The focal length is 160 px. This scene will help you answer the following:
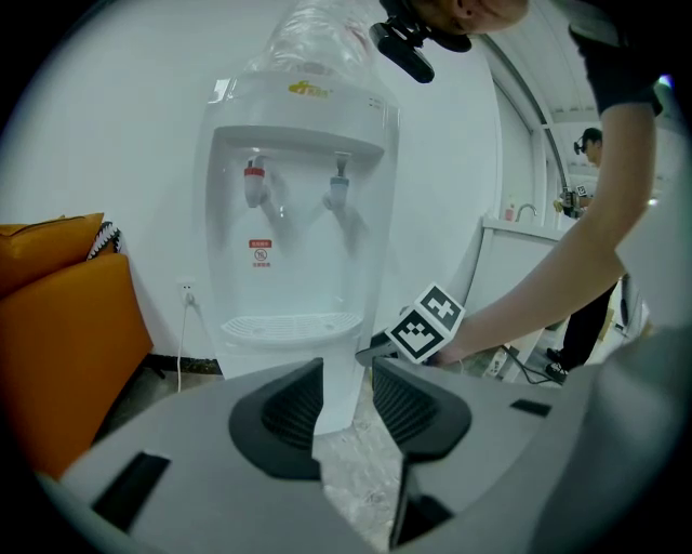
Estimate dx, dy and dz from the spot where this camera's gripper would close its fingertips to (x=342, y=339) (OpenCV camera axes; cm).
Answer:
(-1.6, 5.5, 16.5)

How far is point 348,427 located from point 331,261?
0.553 m

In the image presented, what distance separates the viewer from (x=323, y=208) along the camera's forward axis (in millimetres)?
241

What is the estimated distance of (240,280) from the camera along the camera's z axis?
9.08 inches

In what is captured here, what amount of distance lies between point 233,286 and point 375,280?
0.235 metres

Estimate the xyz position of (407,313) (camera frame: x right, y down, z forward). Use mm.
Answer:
(77, 46, 200)

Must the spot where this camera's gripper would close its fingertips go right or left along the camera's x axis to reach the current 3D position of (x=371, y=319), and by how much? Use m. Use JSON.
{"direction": "right", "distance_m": 0.038}

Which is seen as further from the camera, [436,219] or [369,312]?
[436,219]

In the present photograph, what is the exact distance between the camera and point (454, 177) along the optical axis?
0.599 m

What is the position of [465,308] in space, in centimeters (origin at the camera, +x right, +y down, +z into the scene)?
(72.3, 19.2, 85.8)

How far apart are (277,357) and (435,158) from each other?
853 millimetres

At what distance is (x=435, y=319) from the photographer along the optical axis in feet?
0.593

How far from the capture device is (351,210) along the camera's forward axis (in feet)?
0.830

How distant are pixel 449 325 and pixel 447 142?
82.0 cm

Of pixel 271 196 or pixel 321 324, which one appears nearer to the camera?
pixel 271 196

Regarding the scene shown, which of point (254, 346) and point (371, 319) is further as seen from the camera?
point (371, 319)

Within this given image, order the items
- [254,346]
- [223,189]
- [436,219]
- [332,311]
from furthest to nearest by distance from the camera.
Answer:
[436,219]
[332,311]
[254,346]
[223,189]

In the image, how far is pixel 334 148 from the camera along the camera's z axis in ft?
0.669

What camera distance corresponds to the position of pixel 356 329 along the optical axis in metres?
0.281

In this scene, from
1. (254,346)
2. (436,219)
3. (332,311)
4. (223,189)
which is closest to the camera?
(223,189)

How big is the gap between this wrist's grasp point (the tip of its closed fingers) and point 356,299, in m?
0.181

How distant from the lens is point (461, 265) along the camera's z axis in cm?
76.7

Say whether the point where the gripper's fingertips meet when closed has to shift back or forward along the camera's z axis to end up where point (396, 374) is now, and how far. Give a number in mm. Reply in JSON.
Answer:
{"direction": "back", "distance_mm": 36}

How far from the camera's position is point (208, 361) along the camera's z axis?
500 millimetres

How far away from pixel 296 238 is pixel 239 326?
16.6cm

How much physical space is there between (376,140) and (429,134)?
0.580 metres

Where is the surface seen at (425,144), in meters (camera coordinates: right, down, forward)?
(0.318, -0.538, 0.512)
